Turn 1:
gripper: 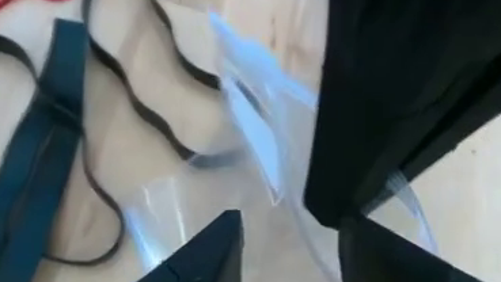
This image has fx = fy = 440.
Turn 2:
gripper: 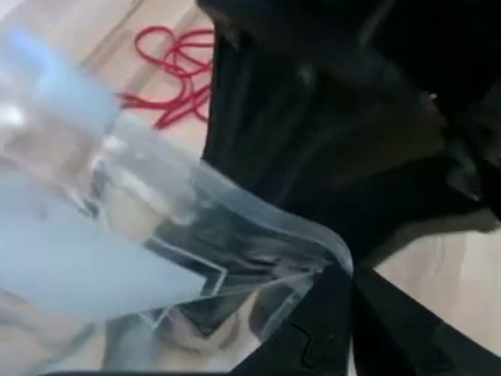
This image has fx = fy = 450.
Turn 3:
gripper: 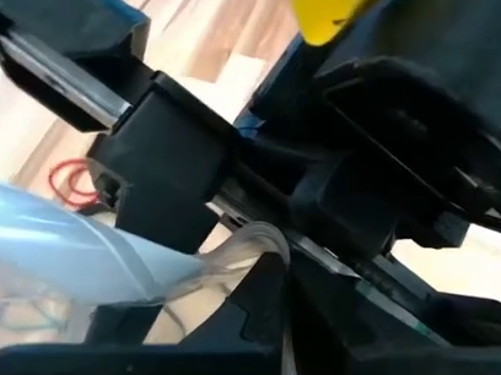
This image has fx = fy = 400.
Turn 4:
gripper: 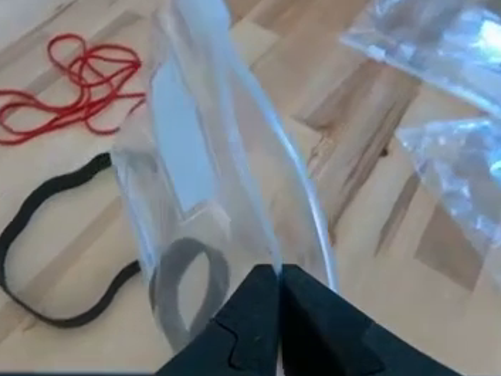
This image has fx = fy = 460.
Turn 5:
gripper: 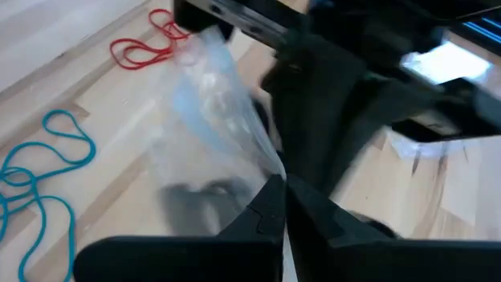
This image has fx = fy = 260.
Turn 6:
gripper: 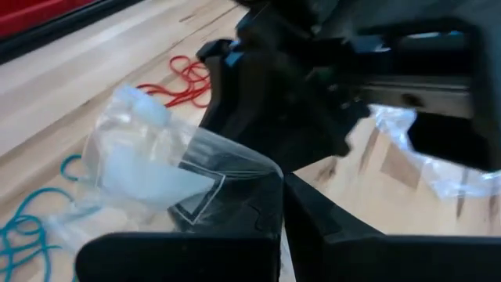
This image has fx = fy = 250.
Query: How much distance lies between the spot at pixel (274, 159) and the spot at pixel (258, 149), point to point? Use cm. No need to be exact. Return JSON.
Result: {"result_cm": 1}
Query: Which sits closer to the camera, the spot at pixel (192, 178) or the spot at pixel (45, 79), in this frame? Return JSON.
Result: {"result": "spot at pixel (192, 178)"}
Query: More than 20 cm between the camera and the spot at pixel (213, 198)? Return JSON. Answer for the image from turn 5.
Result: {"result": true}
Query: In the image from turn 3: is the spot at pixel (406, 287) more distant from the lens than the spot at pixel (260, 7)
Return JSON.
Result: {"result": false}
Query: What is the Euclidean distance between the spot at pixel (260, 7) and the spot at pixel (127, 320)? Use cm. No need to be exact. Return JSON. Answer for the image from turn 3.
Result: {"result_cm": 47}
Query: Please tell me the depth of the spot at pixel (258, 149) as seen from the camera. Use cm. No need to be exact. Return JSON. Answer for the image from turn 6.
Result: {"result_cm": 12}
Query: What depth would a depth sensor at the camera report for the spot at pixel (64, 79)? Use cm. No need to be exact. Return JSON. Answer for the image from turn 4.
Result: {"result_cm": 36}
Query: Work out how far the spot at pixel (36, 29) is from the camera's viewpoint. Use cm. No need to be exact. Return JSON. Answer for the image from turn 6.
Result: {"result_cm": 37}
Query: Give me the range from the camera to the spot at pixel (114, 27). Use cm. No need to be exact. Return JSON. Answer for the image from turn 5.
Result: {"result_cm": 35}
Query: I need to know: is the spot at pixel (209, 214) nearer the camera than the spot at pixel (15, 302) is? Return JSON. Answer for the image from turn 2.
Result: {"result": true}
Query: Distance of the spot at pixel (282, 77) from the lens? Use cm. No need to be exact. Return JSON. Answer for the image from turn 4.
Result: {"result_cm": 39}
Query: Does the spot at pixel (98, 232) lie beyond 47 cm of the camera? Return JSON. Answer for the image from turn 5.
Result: {"result": false}
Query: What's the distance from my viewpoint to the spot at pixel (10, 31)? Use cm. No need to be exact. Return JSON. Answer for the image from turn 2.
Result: {"result_cm": 39}
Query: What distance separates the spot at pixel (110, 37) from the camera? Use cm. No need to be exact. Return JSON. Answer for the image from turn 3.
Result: {"result_cm": 7}
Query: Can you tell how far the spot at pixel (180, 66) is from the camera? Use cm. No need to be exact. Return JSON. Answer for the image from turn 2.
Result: {"result_cm": 35}
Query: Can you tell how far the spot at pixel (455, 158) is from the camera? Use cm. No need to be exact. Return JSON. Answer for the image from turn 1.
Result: {"result_cm": 28}
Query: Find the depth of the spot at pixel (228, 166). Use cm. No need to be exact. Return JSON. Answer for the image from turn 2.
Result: {"result_cm": 11}
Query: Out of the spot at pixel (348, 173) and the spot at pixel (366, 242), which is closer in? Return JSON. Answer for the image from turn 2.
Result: {"result": "spot at pixel (348, 173)"}
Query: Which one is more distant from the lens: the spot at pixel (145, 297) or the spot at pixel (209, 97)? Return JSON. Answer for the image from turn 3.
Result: {"result": "spot at pixel (209, 97)"}
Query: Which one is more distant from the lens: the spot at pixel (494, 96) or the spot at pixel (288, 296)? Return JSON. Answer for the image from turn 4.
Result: {"result": "spot at pixel (494, 96)"}
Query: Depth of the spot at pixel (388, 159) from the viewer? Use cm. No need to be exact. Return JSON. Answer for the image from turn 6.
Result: {"result_cm": 31}
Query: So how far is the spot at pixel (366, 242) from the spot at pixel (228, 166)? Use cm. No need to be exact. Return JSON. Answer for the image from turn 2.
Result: {"result_cm": 5}
